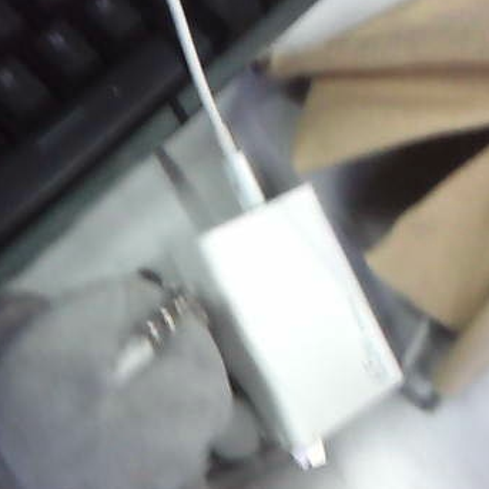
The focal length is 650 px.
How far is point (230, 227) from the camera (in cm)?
18.5
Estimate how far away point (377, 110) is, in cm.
18.2
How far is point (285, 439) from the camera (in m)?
0.187
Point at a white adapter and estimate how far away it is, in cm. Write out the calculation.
Location: (301, 340)
Edges: (239, 217), (341, 426)
Span in pixels = √((341 − 239)² + (426 − 217)²) = 233 px
Physical span ≈ 6.7 cm
Distance from the camera = focal length × physical span / span in pixels = 650 × 6.7 / 233 = 18.7 cm
